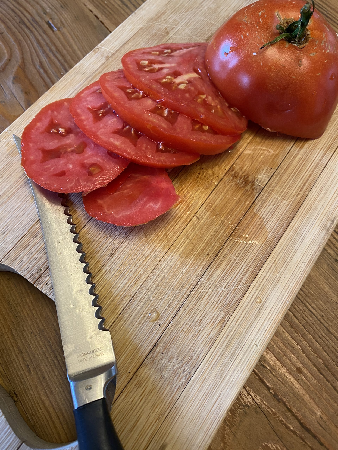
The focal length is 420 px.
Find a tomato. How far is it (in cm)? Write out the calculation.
Pixel: (160, 119)
Edge pixels: (99, 83), (222, 151)
Apparent size = √((222 − 99)² + (151 − 83)²) = 141 px
Actual size ≈ 8.0 cm
Distance = focal length × actual size / apparent size = 420 × 8.0 / 141 = 23.8 cm
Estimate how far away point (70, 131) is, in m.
0.25
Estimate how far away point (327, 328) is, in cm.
26.4
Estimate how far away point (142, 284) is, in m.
0.24
